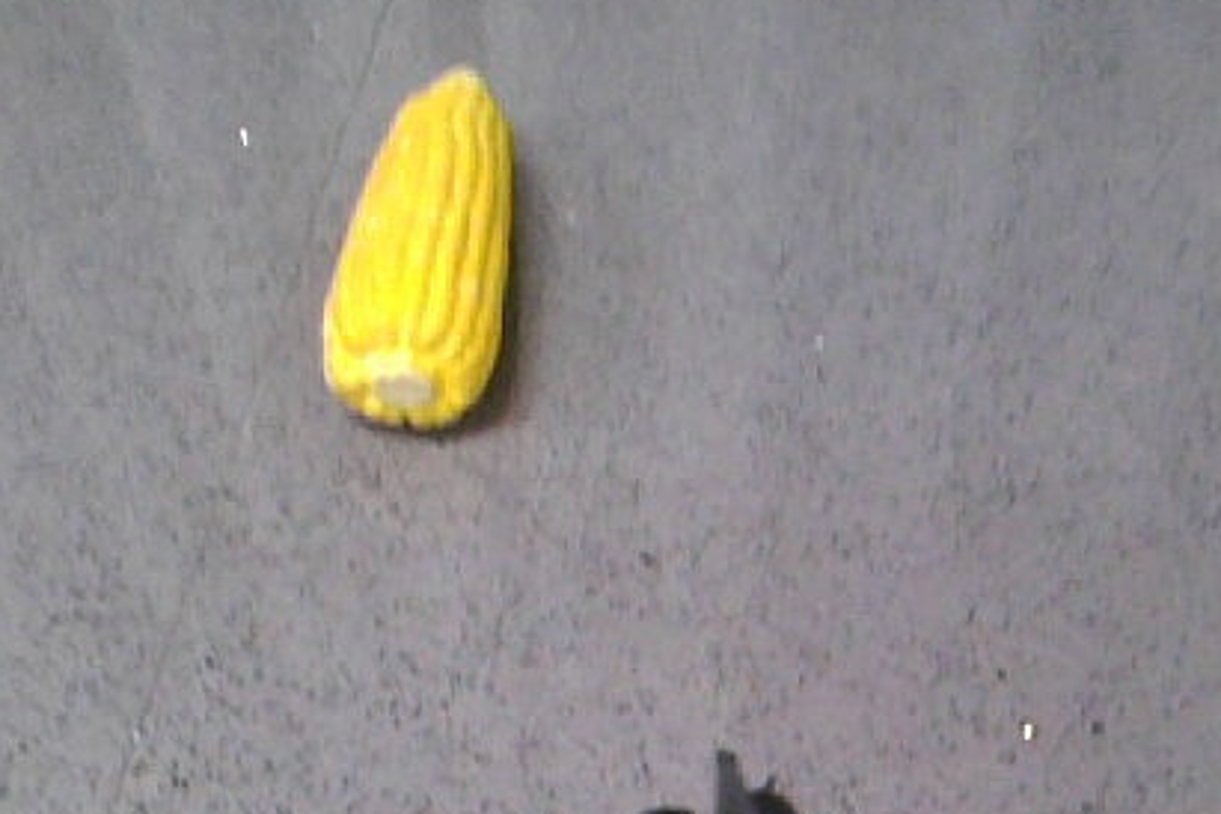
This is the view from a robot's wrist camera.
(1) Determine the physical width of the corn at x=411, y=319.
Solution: Just about 5 centimeters.
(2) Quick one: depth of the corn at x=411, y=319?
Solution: It's roughly 42 centimeters from the lens.
